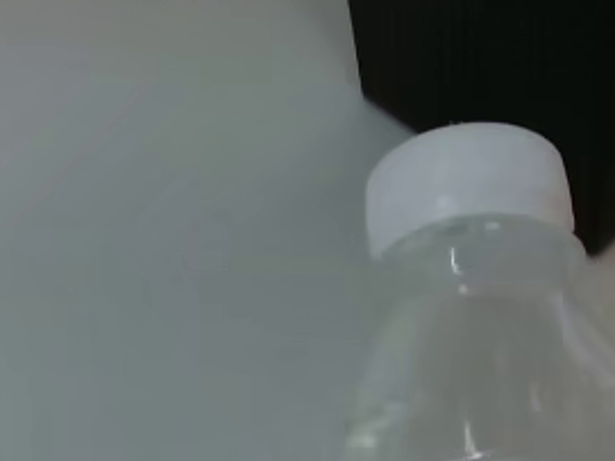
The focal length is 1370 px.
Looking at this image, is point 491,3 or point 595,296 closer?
point 491,3

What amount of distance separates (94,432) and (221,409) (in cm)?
2.9

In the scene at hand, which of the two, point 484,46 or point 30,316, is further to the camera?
point 30,316

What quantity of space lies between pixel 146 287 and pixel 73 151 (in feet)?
0.150

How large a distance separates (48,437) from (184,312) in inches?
1.64

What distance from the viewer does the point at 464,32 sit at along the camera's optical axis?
0.277 meters

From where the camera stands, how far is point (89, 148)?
13.31 inches

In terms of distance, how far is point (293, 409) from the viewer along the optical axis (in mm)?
292

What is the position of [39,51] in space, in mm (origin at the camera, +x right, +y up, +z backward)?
(-69, 46, -357)

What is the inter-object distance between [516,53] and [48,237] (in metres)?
0.121

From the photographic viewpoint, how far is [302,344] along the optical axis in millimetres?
301

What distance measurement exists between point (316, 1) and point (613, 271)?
10.6cm

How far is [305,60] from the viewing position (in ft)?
1.125

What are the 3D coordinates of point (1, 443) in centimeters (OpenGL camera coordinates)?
(-6.7, -4.7, -29.7)

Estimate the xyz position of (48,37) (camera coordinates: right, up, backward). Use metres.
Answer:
(-0.067, 0.050, -0.360)

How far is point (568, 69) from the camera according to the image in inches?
10.17

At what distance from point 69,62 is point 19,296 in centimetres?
6.9

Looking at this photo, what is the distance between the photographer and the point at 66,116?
0.344 meters

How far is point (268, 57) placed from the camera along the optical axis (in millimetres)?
345

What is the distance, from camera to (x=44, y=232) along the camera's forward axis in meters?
0.327
